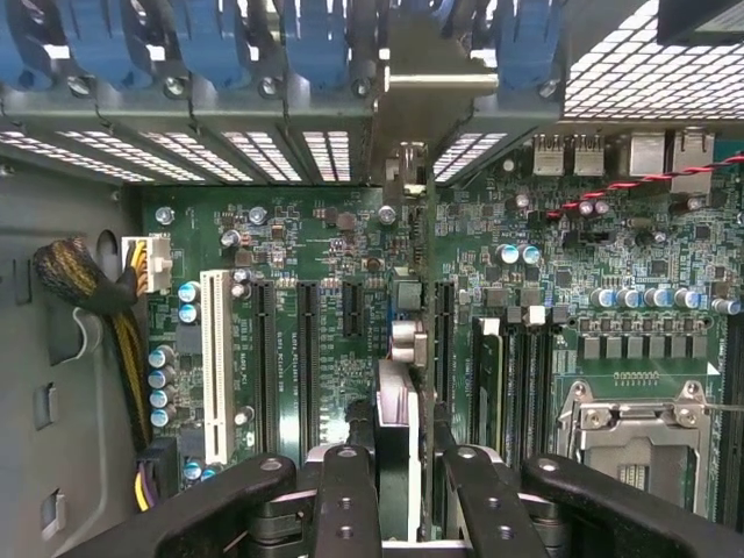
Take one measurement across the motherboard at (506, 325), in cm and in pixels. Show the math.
Actual span ≈ 27.4 cm
Opposite edges: (148, 304), (726, 339)
Span in pixels = √((726 - 148)² + (339 - 304)²) = 579 px
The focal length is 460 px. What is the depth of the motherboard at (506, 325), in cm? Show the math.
Depth = focal length · actual span / span in pixels = 460 · 27.4 / 579 = 21.8 cm
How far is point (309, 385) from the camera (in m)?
0.213
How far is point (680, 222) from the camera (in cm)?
21.3
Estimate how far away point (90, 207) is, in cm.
17.6
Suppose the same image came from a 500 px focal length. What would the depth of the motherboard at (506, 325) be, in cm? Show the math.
Depth = focal length · actual span / span in pixels = 500 · 27.4 / 579 = 23.7 cm
